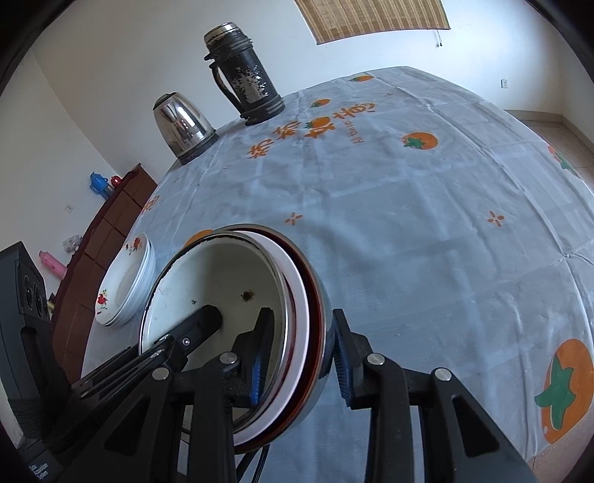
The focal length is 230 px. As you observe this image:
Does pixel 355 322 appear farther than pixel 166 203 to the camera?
No

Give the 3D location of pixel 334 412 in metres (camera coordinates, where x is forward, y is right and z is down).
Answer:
(0.131, 0.024, 0.110)

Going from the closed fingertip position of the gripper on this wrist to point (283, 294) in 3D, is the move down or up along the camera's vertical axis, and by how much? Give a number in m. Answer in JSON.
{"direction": "up", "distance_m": 0.021}

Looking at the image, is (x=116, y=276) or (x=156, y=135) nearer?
(x=116, y=276)

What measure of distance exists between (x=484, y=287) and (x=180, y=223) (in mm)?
452

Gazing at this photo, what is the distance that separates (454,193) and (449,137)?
5.09 inches

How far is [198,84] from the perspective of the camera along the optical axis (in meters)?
1.39

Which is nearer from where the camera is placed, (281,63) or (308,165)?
(308,165)

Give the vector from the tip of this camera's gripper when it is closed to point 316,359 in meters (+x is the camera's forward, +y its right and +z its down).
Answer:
(-0.050, 0.005, 0.002)

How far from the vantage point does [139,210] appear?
1.94m

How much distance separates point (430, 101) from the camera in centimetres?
32.0

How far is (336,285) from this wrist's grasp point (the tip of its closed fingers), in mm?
69

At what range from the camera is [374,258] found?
0.19m

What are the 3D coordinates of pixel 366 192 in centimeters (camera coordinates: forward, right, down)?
(24.1, 7.5, -7.1)

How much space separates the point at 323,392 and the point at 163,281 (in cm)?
13.5

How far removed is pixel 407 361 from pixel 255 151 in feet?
1.47

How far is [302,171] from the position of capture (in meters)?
0.31

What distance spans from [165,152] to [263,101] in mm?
2002

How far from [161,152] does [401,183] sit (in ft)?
8.18

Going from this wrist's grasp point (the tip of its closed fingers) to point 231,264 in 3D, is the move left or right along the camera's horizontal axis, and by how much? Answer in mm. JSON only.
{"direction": "left", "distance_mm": 42}

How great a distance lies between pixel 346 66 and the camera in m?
1.30

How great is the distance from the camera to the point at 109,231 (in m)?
1.55

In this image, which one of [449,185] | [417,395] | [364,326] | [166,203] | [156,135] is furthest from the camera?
[156,135]

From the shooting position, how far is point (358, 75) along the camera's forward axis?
0.58 meters

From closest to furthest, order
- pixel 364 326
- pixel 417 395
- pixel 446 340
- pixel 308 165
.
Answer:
pixel 417 395
pixel 446 340
pixel 364 326
pixel 308 165

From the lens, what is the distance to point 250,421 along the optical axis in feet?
0.23

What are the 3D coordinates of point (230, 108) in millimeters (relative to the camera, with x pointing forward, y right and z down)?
(1607, -593, -1267)
